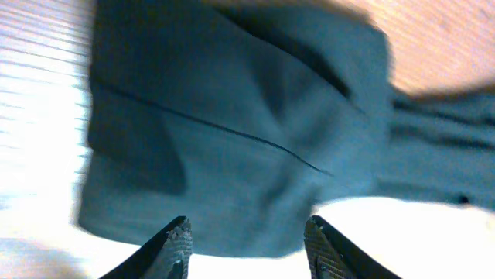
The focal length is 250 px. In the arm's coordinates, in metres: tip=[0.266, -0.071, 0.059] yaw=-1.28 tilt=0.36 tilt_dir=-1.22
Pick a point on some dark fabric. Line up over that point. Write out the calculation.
Dark fabric: at (253, 125)
Spot straight below the gripper: (217, 168)
Offset right in the picture ≈ 0.020 m
Offset up in the picture ≈ 0.023 m
Picture right, in the arm's axes = (cos(yaw), sin(yaw)) = (cos(-1.28), sin(-1.28)) = (0.287, -0.958)
Picture up, in the arm's axes = (-sin(yaw), cos(yaw)) = (0.958, 0.287)
Move = offset right · picture right + offset up · picture up = 0.020 · (0.287, -0.958) + 0.023 · (0.958, 0.287) = (0.028, -0.013) m
New position = tip + move = (0.266, -0.071) + (0.028, -0.013) = (0.294, -0.084) m
Distance to move = √(0.028² + (-0.013)²) = 0.031 m
Lined up before the move (within 0.02 m)? 0.031 ≥ 0.02, so no
